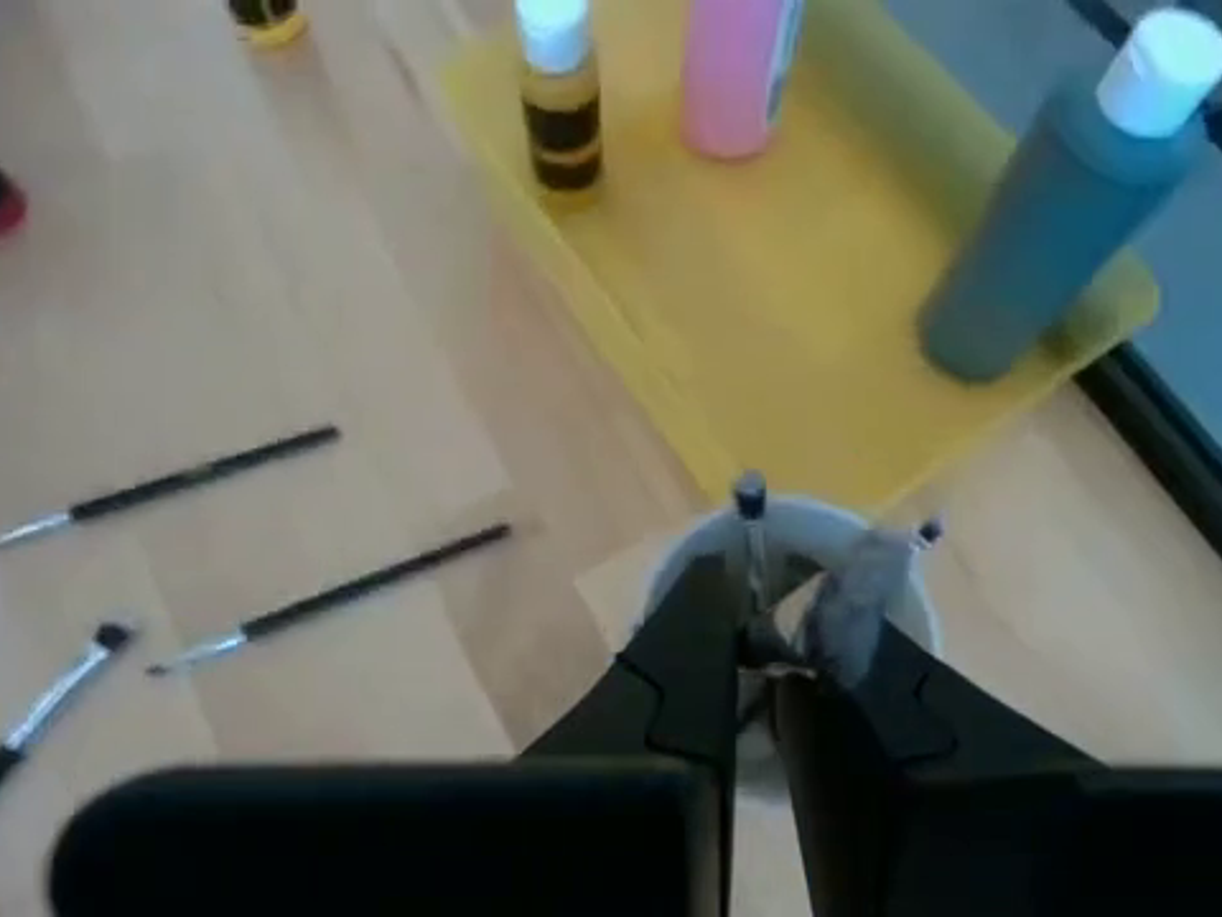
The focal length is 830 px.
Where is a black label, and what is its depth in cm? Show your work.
Pixel: (563, 131)
Edges: (529, 128), (597, 123)
Size in pixels = sqrt((597 - 529)^2 + (128 - 123)^2) = 68 px
Physical size: about 2.9 cm
Distance = focal length * physical size / size in pixels = 830 * 2.9 / 68 = 35.4 cm
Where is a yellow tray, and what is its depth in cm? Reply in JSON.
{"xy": [744, 271], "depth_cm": 38.6}
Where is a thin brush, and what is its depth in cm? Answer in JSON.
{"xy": [110, 640], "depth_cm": 30.5}
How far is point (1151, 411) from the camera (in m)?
0.354
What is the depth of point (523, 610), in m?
0.323
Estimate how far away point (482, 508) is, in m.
0.337
